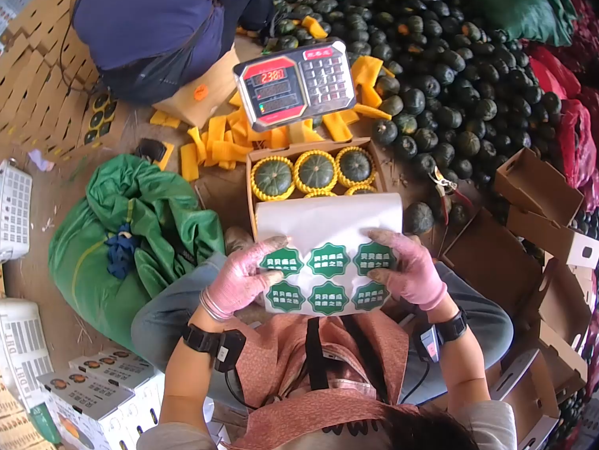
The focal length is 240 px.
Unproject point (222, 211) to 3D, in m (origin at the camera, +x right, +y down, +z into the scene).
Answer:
(-0.257, -0.046, 0.790)

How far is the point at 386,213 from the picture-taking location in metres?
0.314

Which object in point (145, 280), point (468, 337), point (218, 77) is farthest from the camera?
point (218, 77)

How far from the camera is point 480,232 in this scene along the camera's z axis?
0.714 metres

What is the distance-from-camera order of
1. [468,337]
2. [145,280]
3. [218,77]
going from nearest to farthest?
[468,337] → [145,280] → [218,77]

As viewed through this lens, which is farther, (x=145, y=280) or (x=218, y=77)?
(x=218, y=77)

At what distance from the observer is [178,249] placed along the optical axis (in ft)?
2.112

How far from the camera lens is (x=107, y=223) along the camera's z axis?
580mm

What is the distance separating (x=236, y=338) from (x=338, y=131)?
27.76 inches

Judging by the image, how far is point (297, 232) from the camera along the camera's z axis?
336mm

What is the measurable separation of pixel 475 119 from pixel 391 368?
0.877m

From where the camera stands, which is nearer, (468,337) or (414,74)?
(468,337)

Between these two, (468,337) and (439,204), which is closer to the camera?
(468,337)

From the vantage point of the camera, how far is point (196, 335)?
0.297 metres

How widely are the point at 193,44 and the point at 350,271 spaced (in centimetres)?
63.5

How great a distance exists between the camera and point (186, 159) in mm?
767

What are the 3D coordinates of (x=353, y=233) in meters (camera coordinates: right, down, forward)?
(0.073, 0.011, 0.324)

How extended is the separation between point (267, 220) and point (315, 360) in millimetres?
269

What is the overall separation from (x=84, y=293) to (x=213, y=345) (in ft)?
1.607

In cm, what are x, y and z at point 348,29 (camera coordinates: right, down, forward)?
(22.4, -83.6, 77.4)

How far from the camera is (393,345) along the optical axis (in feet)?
1.476

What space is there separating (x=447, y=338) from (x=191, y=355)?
37.5 centimetres

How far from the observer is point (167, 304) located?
40.0 centimetres
